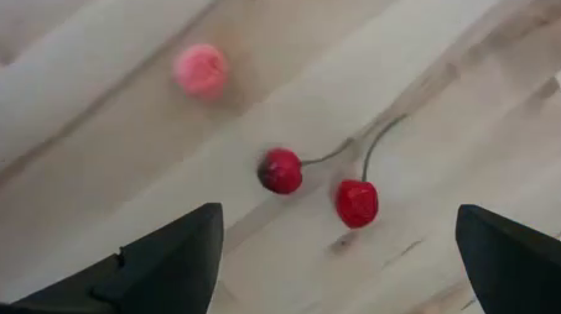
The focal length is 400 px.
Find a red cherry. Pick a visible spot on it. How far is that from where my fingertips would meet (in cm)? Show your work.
Where the fingertips would meet: at (342, 220), depth ≈ 11.0 cm
Red cherry: at (356, 195), depth ≈ 21.7 cm
Ahead = object depth − fingertip depth = 21.7 − 11.0 = 10.7 cm
Right of the fingertips ≈ 1.7 cm
Down from the fingertips ≈ 0.5 cm
Total distance = √(ahead² + right² + down²) = √(10.7² + 1.7² + 0.5²) = 10.8 cm
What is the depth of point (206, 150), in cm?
23.4
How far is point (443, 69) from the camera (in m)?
0.249
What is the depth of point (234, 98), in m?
0.233
